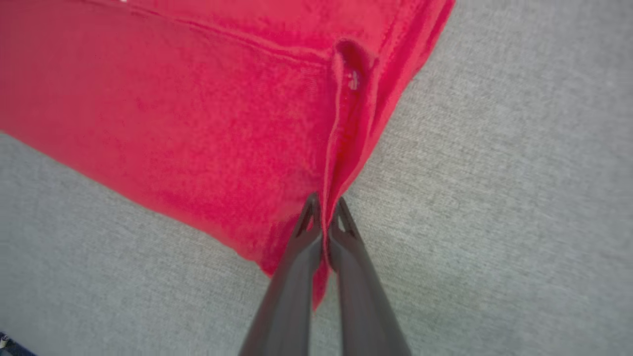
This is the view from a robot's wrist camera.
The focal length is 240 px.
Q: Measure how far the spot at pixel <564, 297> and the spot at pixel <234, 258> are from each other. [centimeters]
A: 14.7 centimetres
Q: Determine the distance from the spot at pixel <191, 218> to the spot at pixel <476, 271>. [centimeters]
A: 12.8 centimetres
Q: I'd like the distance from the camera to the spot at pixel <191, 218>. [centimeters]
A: 11.1 centimetres
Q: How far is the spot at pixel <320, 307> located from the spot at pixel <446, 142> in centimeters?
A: 9.1 centimetres
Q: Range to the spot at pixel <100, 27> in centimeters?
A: 11.1 centimetres
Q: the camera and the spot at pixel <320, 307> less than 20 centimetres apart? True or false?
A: true
